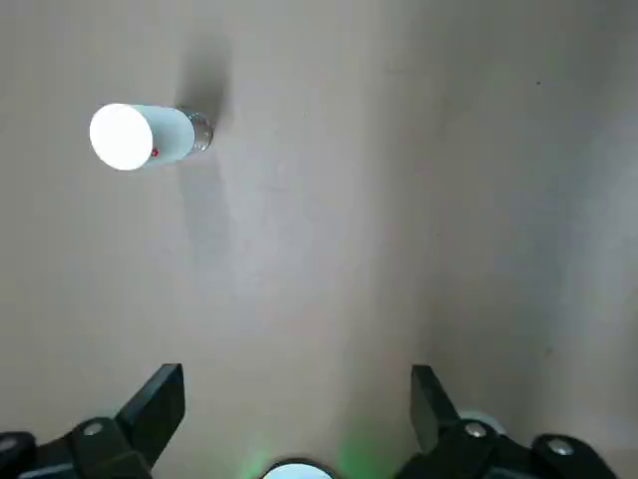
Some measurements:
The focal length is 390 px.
will need to grip the white cap at (x=121, y=134), how wide is it
(A) 3 cm (B) 12 cm (C) 6 cm (D) 23 cm
Answer: C
